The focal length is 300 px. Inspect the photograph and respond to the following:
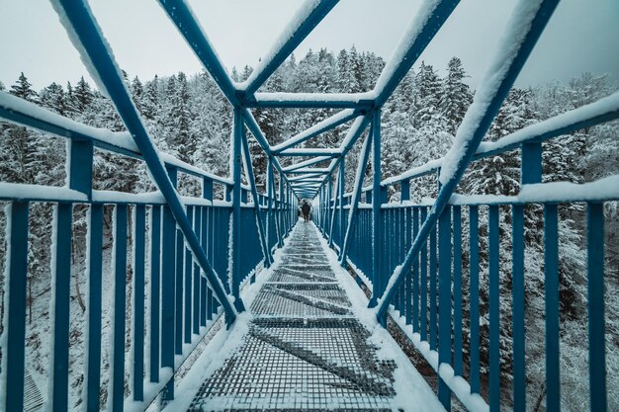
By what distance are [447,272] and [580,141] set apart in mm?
18232

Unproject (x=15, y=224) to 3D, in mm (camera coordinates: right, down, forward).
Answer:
(-800, 51, 808)

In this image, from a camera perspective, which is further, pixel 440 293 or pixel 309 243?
pixel 309 243

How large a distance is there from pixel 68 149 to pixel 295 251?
6.33m

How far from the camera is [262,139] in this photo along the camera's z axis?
440 cm

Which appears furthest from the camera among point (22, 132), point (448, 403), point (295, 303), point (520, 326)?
point (22, 132)

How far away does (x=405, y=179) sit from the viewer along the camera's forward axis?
7.45ft

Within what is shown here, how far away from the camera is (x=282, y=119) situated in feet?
110

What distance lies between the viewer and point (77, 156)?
1003mm

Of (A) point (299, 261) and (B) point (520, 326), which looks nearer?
(B) point (520, 326)

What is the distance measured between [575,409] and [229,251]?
1599 centimetres

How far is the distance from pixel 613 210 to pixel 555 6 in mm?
2145

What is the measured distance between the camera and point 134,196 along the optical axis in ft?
4.27

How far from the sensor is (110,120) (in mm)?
19172

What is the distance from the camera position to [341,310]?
117 inches

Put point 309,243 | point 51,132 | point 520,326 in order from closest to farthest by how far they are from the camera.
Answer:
1. point 51,132
2. point 520,326
3. point 309,243

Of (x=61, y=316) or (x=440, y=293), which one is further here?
(x=440, y=293)

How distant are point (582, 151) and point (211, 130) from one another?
25654mm

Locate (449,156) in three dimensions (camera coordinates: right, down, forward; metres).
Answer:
(0.67, -0.24, 1.43)

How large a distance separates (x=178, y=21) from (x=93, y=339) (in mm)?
1616

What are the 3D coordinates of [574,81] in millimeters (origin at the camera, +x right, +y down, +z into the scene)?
(17422, -8176, 19484)

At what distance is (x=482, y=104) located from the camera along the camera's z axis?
3.85ft

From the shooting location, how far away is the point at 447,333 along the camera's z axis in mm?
1600
